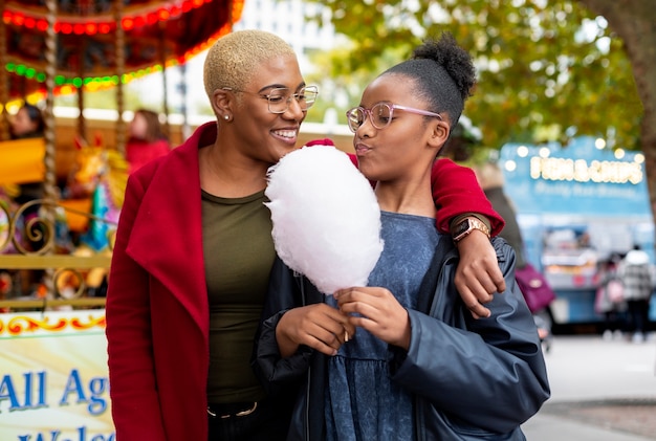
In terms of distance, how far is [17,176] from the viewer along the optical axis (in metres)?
6.28

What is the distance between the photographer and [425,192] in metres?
2.02

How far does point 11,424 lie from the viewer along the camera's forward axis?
3.45 metres

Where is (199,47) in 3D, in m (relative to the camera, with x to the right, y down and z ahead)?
(-1.61, -2.17, 10.05)

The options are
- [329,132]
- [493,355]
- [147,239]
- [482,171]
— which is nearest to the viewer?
[493,355]

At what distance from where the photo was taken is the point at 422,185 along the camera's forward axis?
201cm

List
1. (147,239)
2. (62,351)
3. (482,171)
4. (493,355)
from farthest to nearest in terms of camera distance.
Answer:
1. (482,171)
2. (62,351)
3. (147,239)
4. (493,355)

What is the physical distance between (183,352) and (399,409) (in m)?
0.63

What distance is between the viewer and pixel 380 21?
9.75 metres

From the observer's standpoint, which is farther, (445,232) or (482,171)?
(482,171)

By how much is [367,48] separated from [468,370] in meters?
8.95

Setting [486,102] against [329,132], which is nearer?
[486,102]

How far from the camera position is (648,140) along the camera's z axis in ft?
22.5

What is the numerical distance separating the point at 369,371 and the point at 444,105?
0.67m

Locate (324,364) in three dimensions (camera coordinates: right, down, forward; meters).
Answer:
(-0.01, 0.34, 1.91)

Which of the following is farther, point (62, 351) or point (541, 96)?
point (541, 96)

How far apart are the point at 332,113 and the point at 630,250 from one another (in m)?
22.3

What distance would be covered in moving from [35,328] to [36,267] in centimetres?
41

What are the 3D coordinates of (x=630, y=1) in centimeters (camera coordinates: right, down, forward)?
(238, -172, 630)

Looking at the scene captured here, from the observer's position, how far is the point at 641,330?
15.8m

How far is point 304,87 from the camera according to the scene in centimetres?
228

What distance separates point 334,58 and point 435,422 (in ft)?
32.3

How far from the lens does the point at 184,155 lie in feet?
7.59
